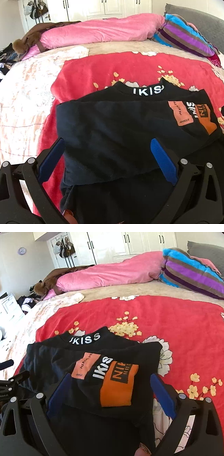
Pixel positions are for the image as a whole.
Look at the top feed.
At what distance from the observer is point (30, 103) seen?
0.255 meters

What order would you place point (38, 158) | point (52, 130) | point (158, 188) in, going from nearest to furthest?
point (38, 158) → point (158, 188) → point (52, 130)

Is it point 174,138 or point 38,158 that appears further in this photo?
point 174,138

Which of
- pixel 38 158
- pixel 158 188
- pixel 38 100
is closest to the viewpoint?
pixel 38 158

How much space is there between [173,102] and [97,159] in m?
0.196

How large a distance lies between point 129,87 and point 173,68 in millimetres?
238

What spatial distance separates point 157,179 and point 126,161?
6.1 centimetres

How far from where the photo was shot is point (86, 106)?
0.625 feet

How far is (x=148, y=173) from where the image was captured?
0.135 metres

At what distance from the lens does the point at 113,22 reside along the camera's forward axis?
1.803 ft

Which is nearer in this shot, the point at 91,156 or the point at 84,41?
the point at 91,156

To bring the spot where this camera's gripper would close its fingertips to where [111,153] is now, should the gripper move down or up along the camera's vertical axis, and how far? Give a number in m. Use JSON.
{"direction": "down", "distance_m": 0.027}

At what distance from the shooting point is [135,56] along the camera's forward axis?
383mm

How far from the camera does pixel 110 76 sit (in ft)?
0.961

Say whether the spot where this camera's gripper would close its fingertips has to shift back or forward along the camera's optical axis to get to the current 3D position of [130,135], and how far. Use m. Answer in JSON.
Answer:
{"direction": "forward", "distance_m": 0.031}

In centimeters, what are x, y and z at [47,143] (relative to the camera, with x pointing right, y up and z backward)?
(-12.4, -6.1, -17.0)

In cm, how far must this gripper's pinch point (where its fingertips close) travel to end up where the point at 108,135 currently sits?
2.8

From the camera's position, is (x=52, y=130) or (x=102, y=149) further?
(x=52, y=130)

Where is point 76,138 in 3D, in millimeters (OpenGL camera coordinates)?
(-56, -42, -156)

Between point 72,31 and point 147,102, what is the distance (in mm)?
706

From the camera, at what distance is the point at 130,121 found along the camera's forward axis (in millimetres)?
177

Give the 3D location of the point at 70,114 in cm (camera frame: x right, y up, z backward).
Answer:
(-7.3, -0.4, -17.7)

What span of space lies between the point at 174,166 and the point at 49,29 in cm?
105.4

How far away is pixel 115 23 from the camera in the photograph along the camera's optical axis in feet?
1.774

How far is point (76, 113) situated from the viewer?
0.179 metres

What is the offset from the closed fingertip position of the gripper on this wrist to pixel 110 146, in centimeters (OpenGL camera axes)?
(0.5, -1.8, -1.7)

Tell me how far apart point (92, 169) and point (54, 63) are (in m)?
0.473
